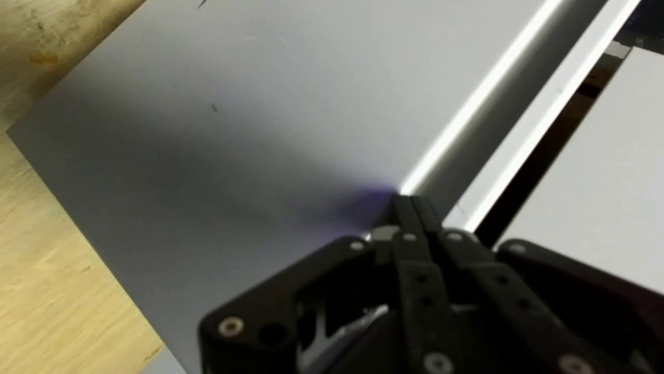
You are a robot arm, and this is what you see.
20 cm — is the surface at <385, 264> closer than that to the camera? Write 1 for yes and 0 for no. 1
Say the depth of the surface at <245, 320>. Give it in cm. 9.1 cm
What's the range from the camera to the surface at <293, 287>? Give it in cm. 10.2 cm
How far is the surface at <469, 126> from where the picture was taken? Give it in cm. 18.2 cm
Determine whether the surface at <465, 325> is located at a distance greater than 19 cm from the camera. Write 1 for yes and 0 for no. 0
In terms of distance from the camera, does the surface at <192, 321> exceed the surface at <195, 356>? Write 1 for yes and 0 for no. 1
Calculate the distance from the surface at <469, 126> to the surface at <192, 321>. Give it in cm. 15.7 cm
